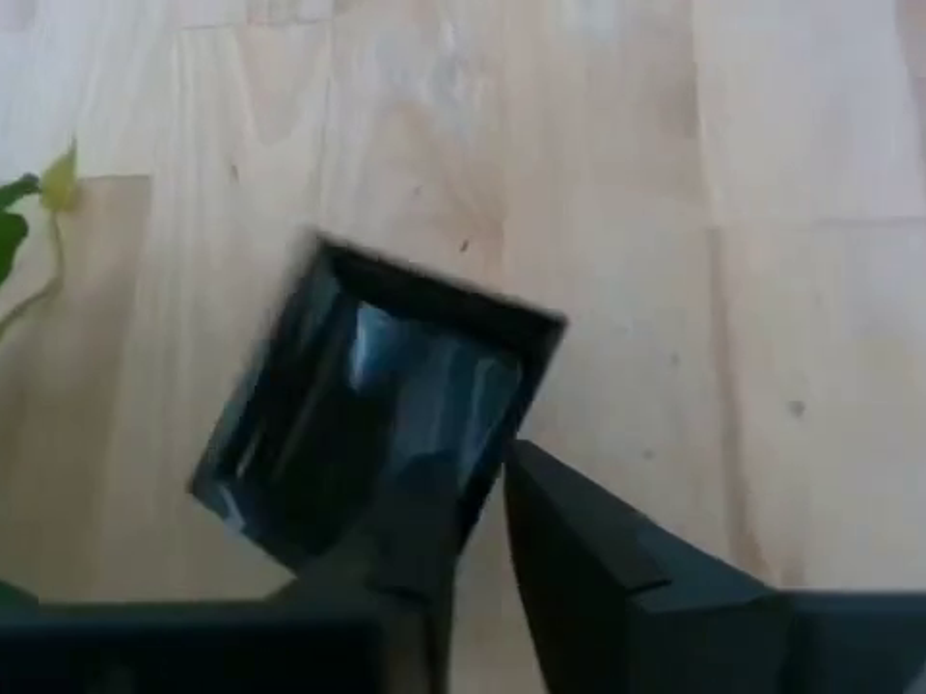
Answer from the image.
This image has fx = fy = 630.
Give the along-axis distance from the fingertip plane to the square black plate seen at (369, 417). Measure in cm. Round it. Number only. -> 3
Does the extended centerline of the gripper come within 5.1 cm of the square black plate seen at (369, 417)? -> Yes.
